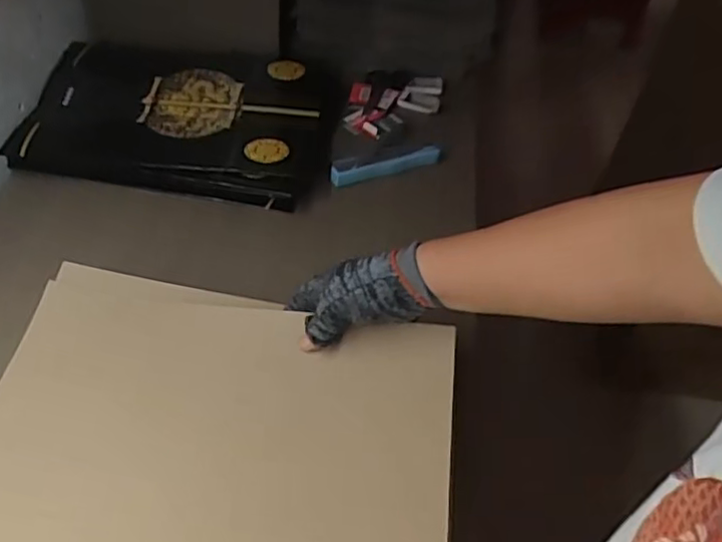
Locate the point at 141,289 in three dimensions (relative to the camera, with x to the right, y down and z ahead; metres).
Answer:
(-0.208, 0.018, 0.583)

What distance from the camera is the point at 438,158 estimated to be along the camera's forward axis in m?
0.848

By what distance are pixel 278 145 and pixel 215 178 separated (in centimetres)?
9.0

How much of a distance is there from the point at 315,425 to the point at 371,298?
165 millimetres

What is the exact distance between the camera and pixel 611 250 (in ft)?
1.413

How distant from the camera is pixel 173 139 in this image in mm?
782

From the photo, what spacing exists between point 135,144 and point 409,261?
42.0 cm

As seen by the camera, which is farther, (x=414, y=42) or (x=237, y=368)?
(x=414, y=42)

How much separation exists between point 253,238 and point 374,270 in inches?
11.79

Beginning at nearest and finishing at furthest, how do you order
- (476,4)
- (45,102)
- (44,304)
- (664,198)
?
(664,198) < (44,304) < (45,102) < (476,4)

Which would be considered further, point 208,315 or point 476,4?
point 476,4

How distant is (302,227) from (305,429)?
10.60 inches

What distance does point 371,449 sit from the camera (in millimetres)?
628

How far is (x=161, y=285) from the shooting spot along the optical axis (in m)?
0.596

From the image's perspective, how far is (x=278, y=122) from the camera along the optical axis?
2.720ft

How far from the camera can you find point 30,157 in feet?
2.470

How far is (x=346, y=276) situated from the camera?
0.544m

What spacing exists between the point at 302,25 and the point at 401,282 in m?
0.548

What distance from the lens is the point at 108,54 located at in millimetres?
889

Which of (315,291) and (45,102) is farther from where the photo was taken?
(45,102)

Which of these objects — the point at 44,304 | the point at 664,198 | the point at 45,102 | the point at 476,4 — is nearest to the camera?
the point at 664,198

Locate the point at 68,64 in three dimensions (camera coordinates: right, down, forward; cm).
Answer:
(-40.9, -29.0, 85.3)

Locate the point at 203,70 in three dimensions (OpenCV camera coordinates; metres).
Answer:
(-0.219, -0.277, 0.867)
